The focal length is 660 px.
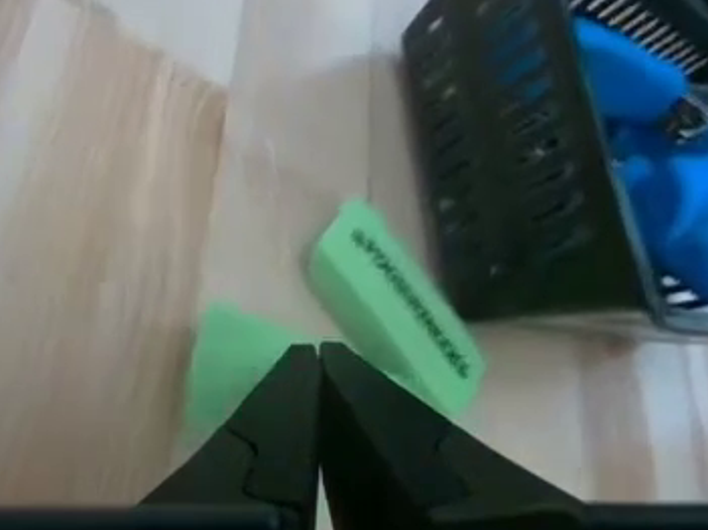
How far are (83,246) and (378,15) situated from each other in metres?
0.12

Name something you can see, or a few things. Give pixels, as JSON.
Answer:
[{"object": "black mesh tray", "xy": [501, 190]}]

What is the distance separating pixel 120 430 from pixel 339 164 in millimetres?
86

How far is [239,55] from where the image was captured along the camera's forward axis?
147mm

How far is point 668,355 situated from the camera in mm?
268

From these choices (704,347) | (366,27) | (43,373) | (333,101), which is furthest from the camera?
(704,347)

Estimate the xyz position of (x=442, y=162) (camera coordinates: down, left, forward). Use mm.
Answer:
(-27, -23, 176)

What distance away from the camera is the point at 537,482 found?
2.61 inches

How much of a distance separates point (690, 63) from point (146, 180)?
0.692 feet

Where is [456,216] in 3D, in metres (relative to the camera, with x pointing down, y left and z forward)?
(-0.012, -0.025, 0.172)

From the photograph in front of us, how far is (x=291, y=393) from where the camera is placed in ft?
0.28

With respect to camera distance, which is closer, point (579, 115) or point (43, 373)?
point (43, 373)

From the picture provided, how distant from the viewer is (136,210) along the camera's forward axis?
0.12 meters

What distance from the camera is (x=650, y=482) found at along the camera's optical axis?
227 mm

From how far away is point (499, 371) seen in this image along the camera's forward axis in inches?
7.27

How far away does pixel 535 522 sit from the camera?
1.65 inches

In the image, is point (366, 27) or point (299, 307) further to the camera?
point (366, 27)
